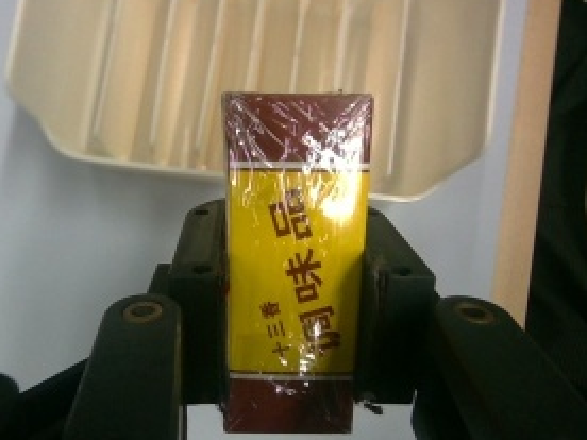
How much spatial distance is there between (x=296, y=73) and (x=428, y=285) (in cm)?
25.8

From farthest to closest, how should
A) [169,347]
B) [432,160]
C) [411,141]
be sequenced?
1. [411,141]
2. [432,160]
3. [169,347]

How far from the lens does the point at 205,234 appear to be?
0.301 feet

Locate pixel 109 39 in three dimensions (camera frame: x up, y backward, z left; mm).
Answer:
(105, -257, 106)

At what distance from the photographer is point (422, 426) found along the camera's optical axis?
76 millimetres

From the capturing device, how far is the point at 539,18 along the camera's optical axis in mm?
350

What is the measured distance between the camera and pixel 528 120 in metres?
0.339

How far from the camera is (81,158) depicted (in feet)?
0.785

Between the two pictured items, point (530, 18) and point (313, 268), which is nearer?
point (313, 268)

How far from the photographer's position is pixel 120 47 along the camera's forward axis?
248 mm

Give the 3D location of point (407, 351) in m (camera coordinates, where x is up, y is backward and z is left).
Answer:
(-0.022, -0.080, -0.019)

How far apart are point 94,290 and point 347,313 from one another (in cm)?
24.3

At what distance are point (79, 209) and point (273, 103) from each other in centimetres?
24.9

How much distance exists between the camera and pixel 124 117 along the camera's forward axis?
0.854ft

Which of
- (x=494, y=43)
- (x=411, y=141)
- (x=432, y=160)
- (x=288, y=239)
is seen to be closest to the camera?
(x=288, y=239)

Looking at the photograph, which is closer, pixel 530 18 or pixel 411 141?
pixel 411 141

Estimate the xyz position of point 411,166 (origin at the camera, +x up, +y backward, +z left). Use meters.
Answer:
(0.033, -0.302, -0.073)

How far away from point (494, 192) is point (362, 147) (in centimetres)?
26.5

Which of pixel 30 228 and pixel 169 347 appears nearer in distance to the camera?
pixel 169 347

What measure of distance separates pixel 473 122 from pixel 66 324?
264mm

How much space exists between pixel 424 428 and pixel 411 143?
25.1 centimetres

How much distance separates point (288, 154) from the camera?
0.278ft

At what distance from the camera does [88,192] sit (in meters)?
0.293
